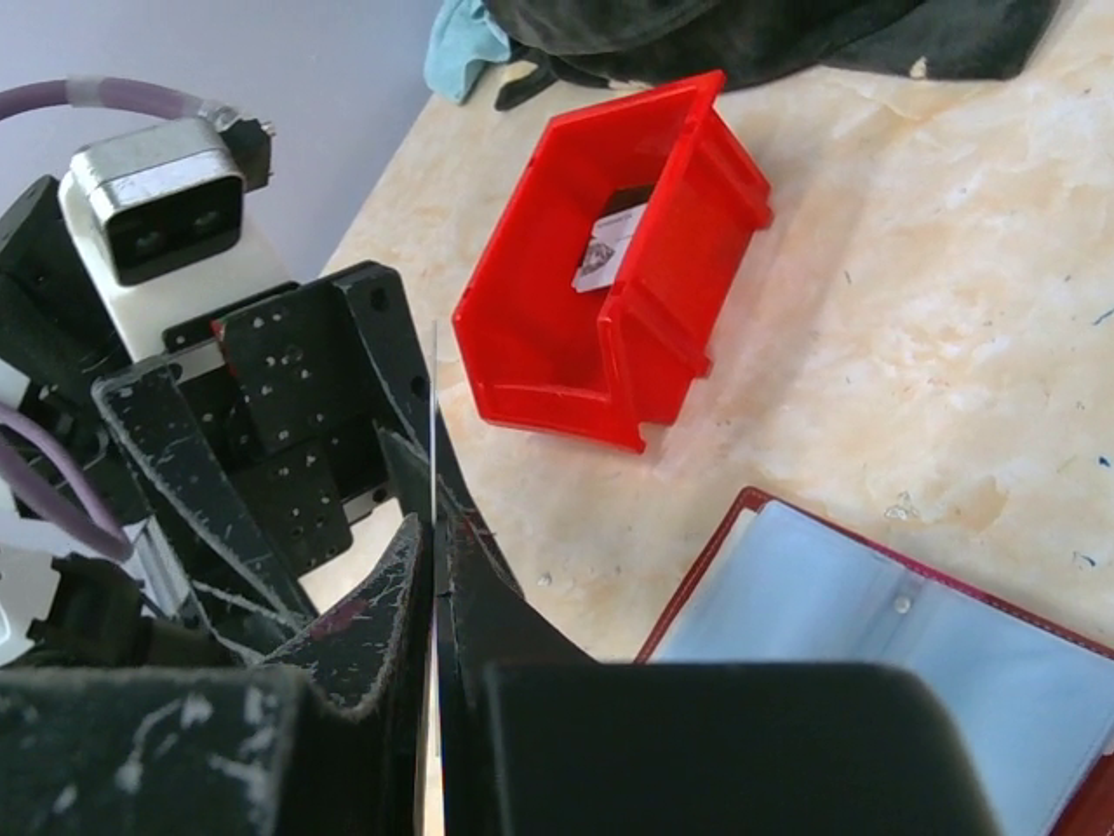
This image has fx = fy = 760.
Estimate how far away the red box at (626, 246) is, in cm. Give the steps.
Actual span ≈ 19.2 cm
Edges: (538, 429), (711, 74)
Span in pixels = √((711 - 538)² + (429 - 74)²) = 395 px
Distance = focal length · actual span / span in pixels = 760 · 19.2 / 395 = 36.9 cm
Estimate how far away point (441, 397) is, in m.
0.54
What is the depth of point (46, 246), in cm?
26.7
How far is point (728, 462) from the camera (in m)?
0.35
